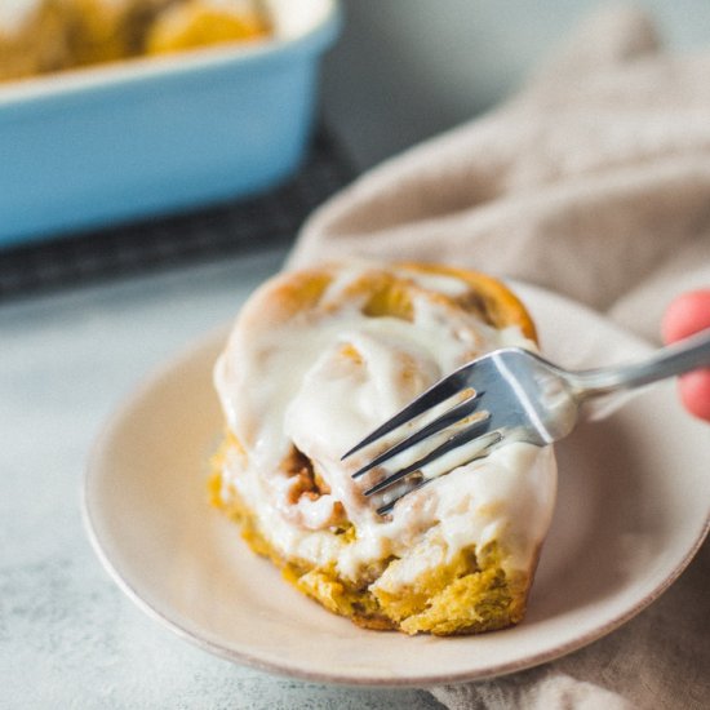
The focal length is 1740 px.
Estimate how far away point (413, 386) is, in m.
0.44
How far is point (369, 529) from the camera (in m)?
0.42
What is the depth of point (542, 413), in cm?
42.2
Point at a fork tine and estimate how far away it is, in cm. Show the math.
Position in the image: (418, 405)
Opposite edges: (341, 460), (474, 364)
Size in pixels = sqrt((474 - 341)^2 + (460 - 364)^2) = 164 px
Real size: about 4.0 cm
Depth = focal length * real size / size in pixels = 1740 * 4.0 / 164 = 42.4 cm
